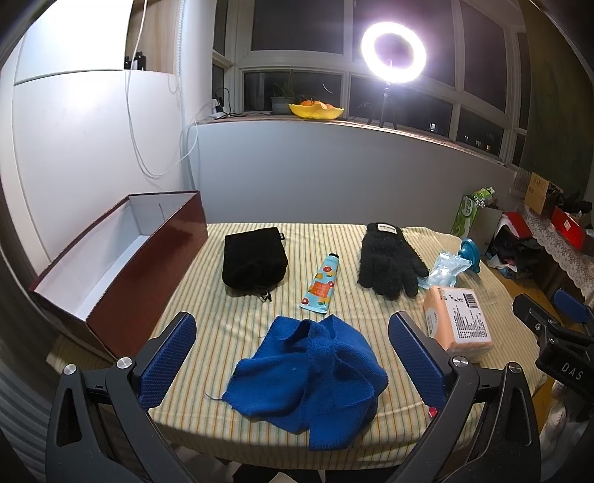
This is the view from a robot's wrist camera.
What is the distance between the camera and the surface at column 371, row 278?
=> 33.0 centimetres
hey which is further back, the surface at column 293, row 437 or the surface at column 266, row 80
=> the surface at column 266, row 80
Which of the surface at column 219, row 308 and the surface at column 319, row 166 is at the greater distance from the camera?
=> the surface at column 319, row 166
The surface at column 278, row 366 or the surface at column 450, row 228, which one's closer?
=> the surface at column 278, row 366
